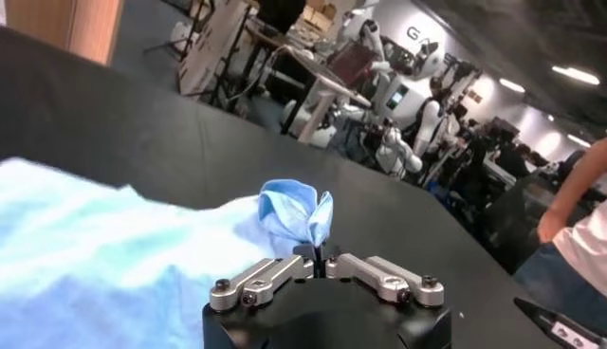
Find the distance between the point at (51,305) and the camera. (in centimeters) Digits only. 19.0
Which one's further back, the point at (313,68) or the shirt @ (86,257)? point at (313,68)
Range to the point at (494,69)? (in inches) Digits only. 225.0
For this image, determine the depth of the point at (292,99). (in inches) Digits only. 160.8
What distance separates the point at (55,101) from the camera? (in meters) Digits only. 0.353
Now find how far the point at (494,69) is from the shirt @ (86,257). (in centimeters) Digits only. 691.8
